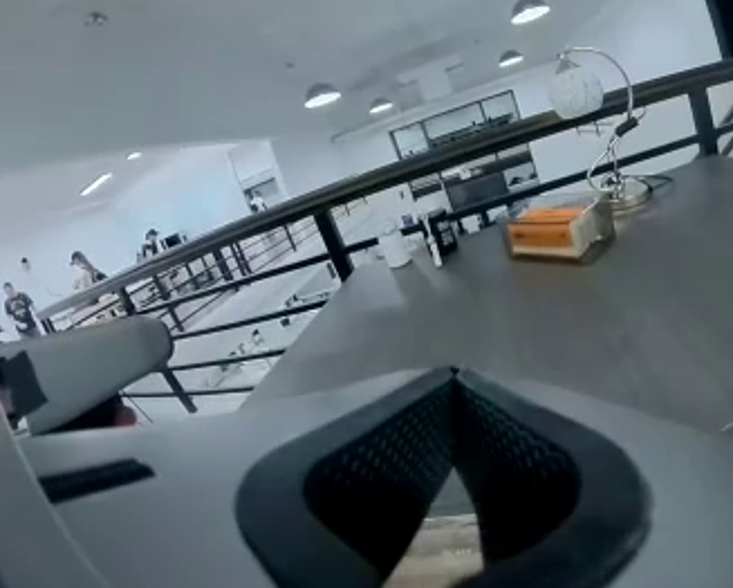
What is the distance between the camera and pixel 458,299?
63.3 centimetres
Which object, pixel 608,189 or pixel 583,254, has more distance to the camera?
pixel 608,189
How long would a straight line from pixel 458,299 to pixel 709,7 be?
462.1 centimetres
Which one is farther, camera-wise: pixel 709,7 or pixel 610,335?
pixel 709,7
